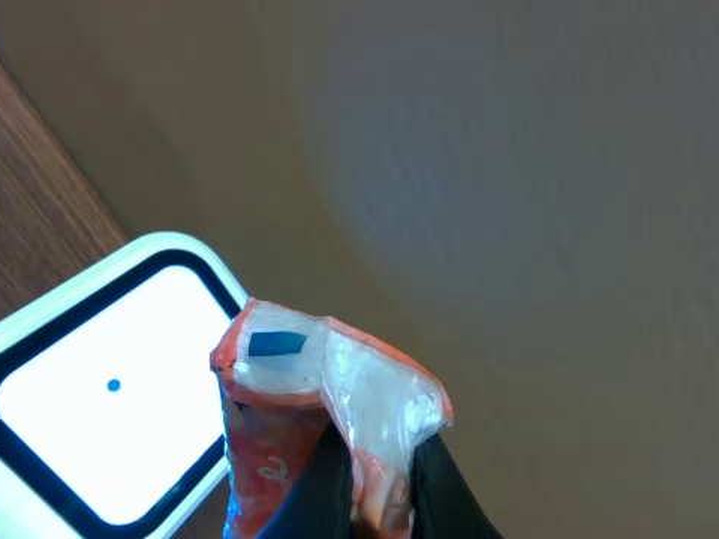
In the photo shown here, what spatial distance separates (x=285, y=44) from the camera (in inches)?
7.70

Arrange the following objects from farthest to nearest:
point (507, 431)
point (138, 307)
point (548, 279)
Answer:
1. point (507, 431)
2. point (548, 279)
3. point (138, 307)

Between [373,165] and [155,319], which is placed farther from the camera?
[373,165]

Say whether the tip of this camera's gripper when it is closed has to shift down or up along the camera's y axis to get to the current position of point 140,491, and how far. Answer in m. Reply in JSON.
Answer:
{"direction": "down", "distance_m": 0.040}

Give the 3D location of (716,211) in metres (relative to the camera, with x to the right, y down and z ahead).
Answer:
(0.133, -0.021, 0.173)

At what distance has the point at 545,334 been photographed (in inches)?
8.57

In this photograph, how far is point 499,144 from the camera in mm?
187

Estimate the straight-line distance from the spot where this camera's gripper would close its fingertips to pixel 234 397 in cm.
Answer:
3.0

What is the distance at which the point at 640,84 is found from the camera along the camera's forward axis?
0.534 feet

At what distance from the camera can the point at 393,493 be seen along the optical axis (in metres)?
0.075

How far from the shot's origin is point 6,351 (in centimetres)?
15.0

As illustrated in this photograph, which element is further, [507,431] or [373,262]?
[507,431]

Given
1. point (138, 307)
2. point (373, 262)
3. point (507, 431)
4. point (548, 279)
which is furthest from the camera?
point (507, 431)

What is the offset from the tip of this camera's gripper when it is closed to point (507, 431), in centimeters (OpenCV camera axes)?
(7.3, 5.0, 15.5)

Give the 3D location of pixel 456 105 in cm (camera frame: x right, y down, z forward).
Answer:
(3.8, -6.3, 18.6)

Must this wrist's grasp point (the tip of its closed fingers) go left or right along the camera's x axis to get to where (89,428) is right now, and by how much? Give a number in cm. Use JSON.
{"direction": "left", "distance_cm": 9.1}

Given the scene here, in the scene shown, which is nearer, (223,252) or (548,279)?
(548,279)

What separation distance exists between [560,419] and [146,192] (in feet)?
0.782

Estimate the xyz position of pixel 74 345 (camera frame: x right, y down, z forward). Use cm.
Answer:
(-9.1, 2.4, 16.0)

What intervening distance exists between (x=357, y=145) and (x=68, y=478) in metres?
0.156

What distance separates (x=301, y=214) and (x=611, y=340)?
0.151 m

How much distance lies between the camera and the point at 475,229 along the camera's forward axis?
206mm

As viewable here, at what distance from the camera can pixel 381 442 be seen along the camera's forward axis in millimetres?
78

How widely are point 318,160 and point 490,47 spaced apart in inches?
3.31

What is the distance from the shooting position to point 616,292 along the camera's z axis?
0.652 ft

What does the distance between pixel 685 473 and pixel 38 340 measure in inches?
11.04

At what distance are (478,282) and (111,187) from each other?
193 mm
